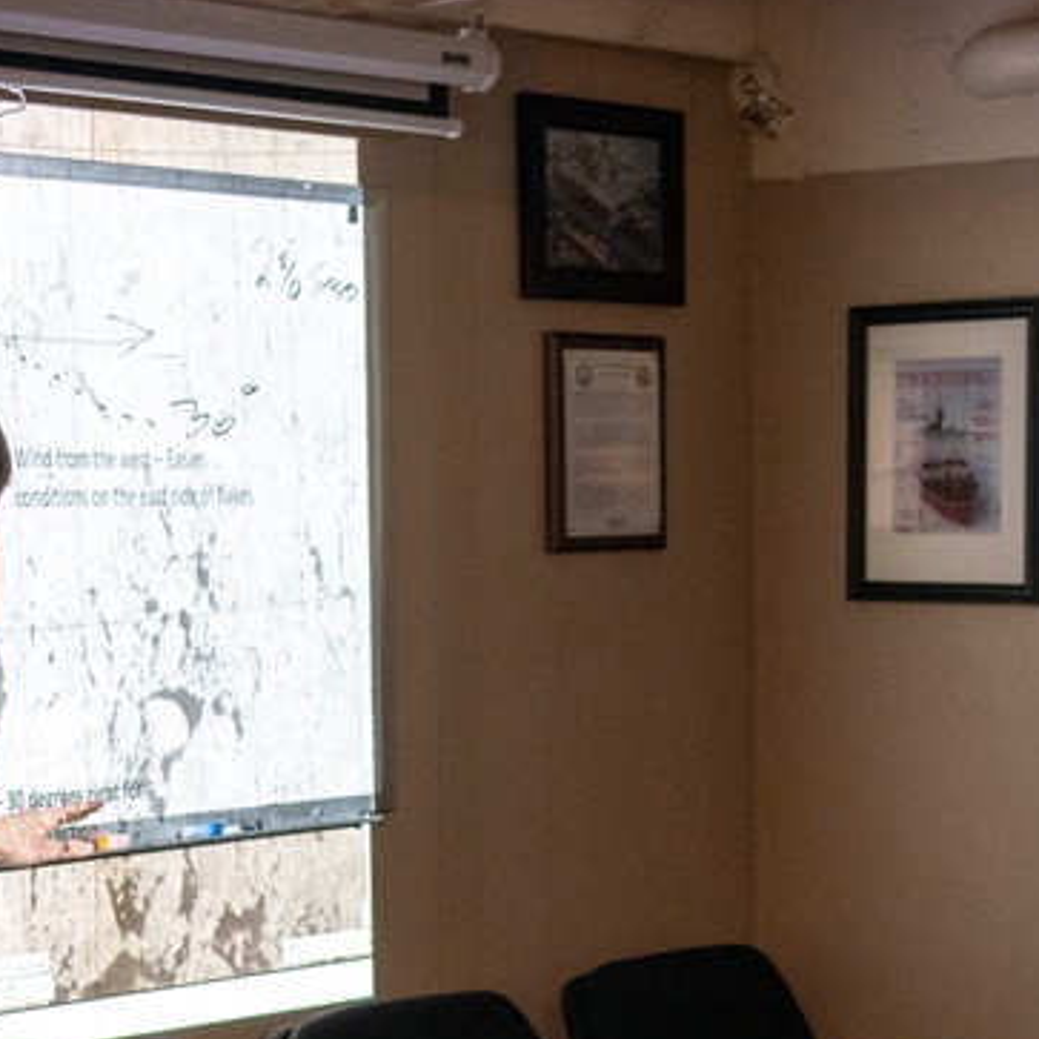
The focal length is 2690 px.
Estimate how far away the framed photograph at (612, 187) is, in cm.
441.0
